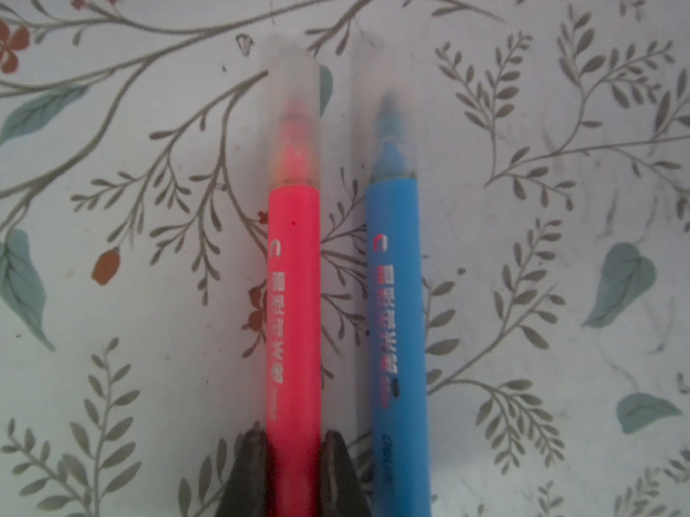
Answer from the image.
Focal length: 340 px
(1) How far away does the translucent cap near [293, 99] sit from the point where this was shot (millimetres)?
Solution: 103 millimetres
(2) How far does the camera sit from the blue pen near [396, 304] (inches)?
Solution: 4 inches
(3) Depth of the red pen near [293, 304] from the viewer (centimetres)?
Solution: 9 centimetres
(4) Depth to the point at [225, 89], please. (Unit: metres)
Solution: 0.10 metres
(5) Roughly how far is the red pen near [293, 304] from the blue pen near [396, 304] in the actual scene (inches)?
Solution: 1 inch
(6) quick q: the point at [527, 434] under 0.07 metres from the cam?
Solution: Nope
